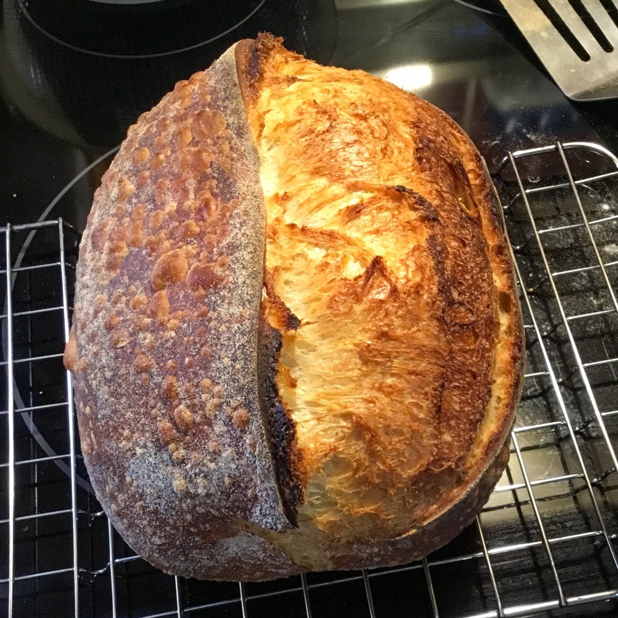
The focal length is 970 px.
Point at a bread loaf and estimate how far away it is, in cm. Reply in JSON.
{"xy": [294, 324], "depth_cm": 41.5}
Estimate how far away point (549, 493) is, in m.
0.511
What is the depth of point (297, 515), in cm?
41.4
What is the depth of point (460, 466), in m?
0.423
